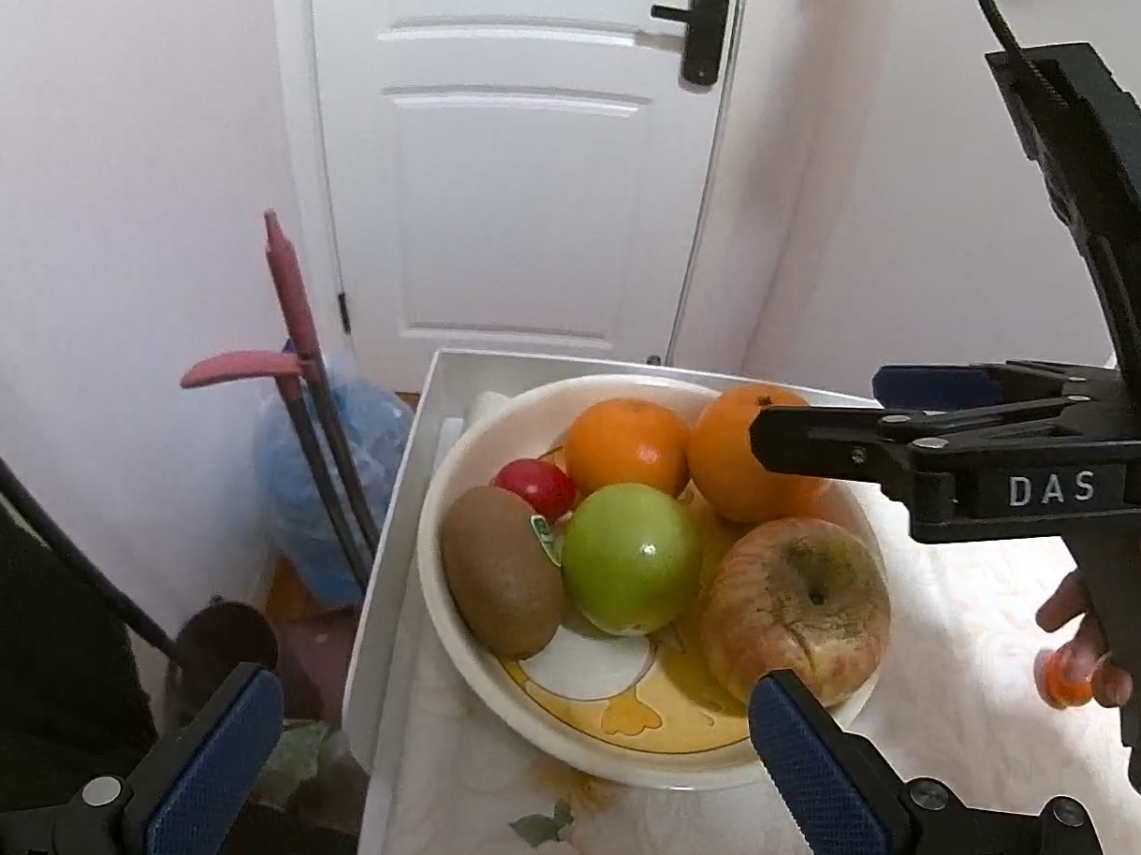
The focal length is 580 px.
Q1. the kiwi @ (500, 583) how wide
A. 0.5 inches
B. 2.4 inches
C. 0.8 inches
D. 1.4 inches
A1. D

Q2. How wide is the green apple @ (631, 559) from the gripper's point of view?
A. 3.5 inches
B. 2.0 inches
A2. B

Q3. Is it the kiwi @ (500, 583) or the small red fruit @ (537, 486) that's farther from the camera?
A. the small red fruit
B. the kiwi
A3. A

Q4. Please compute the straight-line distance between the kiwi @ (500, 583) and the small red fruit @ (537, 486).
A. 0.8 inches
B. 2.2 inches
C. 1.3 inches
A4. B

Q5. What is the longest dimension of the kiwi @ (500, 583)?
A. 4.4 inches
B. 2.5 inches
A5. B

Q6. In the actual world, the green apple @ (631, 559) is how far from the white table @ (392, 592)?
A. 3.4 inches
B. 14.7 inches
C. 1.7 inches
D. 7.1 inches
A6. A

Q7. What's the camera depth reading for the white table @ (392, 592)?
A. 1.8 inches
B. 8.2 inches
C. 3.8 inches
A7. B

